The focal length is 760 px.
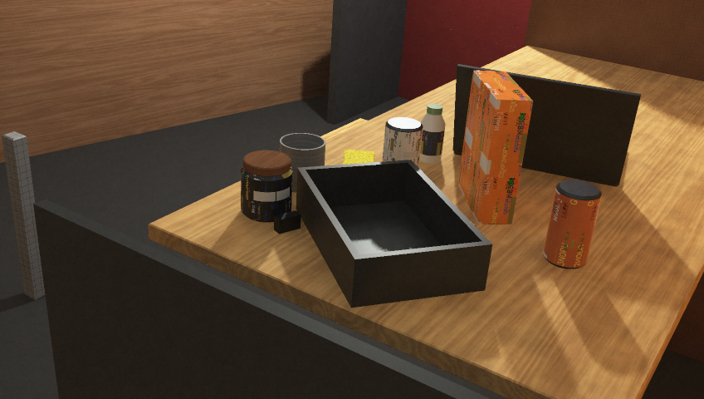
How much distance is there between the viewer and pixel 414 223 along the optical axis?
49.24 inches

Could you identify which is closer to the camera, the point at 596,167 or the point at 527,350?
the point at 527,350

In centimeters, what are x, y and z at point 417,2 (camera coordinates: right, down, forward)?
(37.5, -112.8, 438.9)

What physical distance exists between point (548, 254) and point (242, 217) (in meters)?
0.49

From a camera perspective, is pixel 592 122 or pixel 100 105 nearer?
pixel 592 122

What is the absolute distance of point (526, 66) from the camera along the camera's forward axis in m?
2.18

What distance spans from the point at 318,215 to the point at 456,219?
205 millimetres

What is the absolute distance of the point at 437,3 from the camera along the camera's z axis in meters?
4.28

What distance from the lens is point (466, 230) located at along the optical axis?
1099 mm

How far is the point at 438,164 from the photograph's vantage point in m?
1.49

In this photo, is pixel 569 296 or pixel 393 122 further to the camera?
pixel 393 122

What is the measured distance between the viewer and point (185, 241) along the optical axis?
116.2cm

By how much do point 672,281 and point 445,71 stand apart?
3327 mm

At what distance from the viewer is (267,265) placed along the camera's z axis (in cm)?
110.7

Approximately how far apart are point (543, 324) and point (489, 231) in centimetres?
26.0

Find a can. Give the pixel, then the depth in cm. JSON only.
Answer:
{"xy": [572, 224], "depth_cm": 111.7}

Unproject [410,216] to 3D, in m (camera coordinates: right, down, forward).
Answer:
(0.097, 0.028, 1.271)

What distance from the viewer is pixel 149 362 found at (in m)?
0.99

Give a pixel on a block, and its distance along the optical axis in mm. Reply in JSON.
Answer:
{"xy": [287, 222], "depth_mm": 1195}
